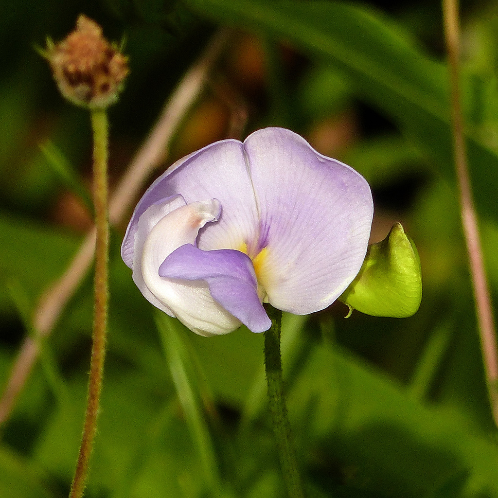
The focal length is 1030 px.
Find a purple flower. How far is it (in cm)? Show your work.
Location: (248, 233)
Edges: (129, 265), (370, 200)
Span in pixels = √((370 − 129)² + (265 − 200)²) = 250 px
Physical span ≈ 2.4 cm
Depth = focal length × physical span ÷ span in pixels = 1030 × 2.4 ÷ 250 = 9.9 cm
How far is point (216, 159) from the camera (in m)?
0.101
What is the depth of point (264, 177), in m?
0.101
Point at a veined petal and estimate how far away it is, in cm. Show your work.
Location: (307, 221)
Edges: (289, 131), (322, 309)
Span in pixels = √((322 − 289)² + (309 − 131)²) = 181 px
Physical span ≈ 1.7 cm
Depth = focal length × physical span ÷ span in pixels = 1030 × 1.7 ÷ 181 = 9.7 cm
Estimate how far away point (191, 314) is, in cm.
10.2
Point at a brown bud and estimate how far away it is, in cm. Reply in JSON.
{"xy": [87, 66], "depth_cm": 9.8}
